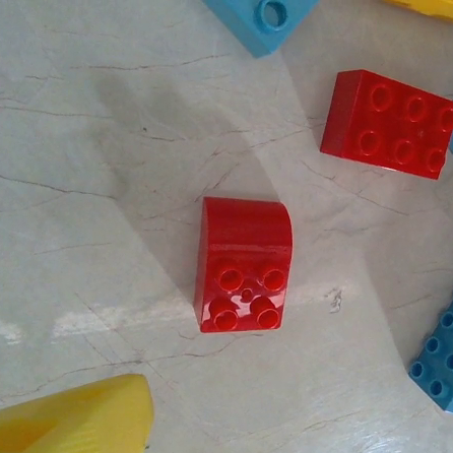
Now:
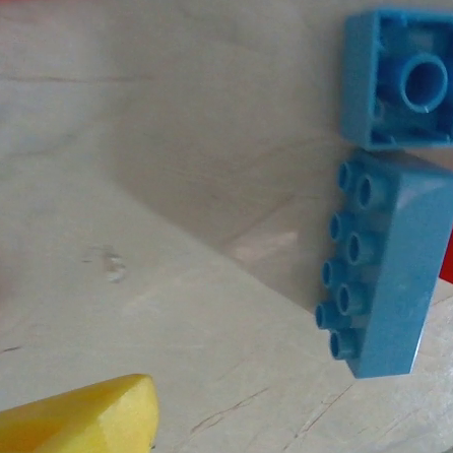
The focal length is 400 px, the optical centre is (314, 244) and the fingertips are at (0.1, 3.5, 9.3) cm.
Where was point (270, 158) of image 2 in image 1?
[432, 272]
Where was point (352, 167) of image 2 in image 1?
out of view
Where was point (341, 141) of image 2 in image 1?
out of view
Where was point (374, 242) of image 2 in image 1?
out of view
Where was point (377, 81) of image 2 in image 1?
out of view
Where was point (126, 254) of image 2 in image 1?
[345, 297]
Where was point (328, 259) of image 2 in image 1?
[436, 336]
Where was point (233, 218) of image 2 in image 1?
[401, 296]
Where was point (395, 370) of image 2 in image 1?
out of view
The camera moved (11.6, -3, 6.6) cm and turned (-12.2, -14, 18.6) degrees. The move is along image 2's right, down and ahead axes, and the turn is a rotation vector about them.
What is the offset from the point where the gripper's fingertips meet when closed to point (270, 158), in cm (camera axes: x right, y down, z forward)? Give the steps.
In image 1: (432, 272)
Lens distortion: small
Without the rotation = (432, 272) rotated by (12.2, 14, -18.6) degrees = (540, 124)
Disparity in x = 540 − 270 = 270 px
Pixels from centre = 540 − 314 = 226 px
Depth = (focal length × move right − pixels from centre × move ahead) / disparity = (400 × 11.6 − 226 × 6.6) / 270 = (4640 − 1491.6) / 270 = 3148.4 / 270 = 11.7 cm
Right of the camera = (x − centre x) × depth / focal length = (270 − 314) × 11.7 / 400 = -1.3 cm
Down from the camera = (y − centre y) × depth / focal length = (158 − 244) × 11.7 / 400 = -2.5 cm
Offset = (right, down, depth) − fingertips = (-1.3, -2.5, 11.7) − (0.1, 3.5, 9.3) = (-1.4, -6.0, 2.4) cm
Between the fingers? no
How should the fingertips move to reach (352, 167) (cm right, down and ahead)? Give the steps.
In image 1: out of view, so can't triangulate
Depth by eye ≈ 11.3 cm
Right of the camera = (x − centre x) × depth / focal length = (352 − 314) × 11.3 / 400 = 1.1 cm
Down from the camera = (y − centre y) × depth / focal length = (167 − 244) × 11.3 / 400 = -2.2 cm
Offset = (right, down, depth) − fingertips = (1.1, -2.2, 11.3) − (0.1, 3.5, 9.3) = (1.0, -5.7, 2.0) cm
Between the fingers? no
